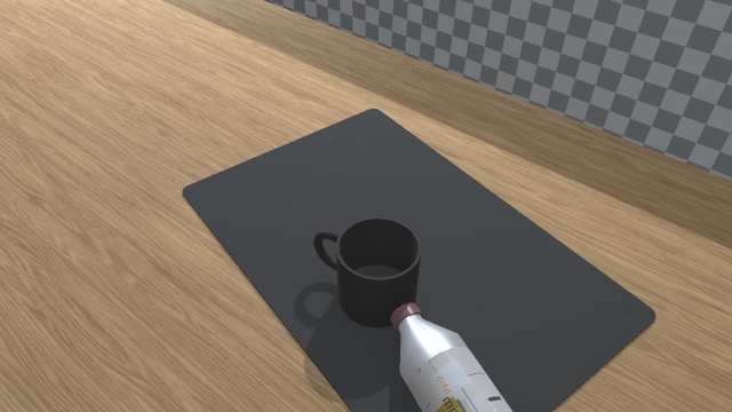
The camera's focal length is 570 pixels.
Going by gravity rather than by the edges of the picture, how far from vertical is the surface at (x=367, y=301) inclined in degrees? 0
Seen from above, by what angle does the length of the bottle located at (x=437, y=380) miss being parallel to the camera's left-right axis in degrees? 64
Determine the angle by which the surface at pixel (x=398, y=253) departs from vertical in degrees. 0
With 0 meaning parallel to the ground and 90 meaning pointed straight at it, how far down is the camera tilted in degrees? 43
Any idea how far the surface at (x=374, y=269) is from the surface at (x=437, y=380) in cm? 19
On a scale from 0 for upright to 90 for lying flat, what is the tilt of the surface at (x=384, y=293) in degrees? 0
